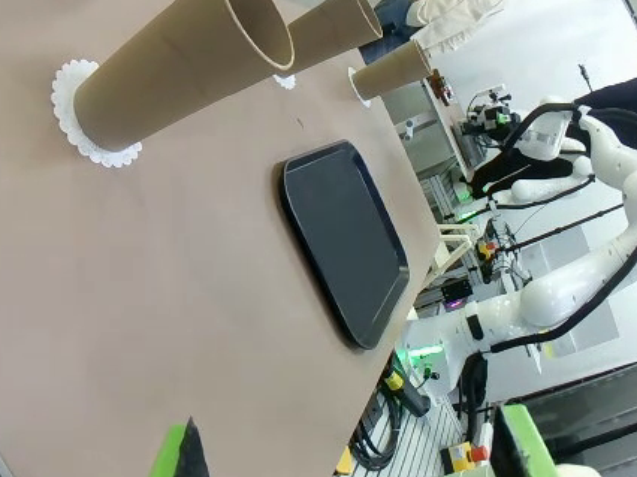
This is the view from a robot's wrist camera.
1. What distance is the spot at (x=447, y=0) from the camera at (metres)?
Depth: 2.535 metres.
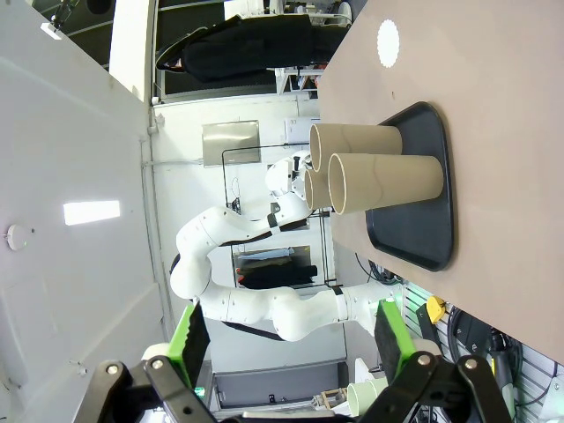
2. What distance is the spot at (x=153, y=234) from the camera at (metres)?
Depth: 4.323 metres.
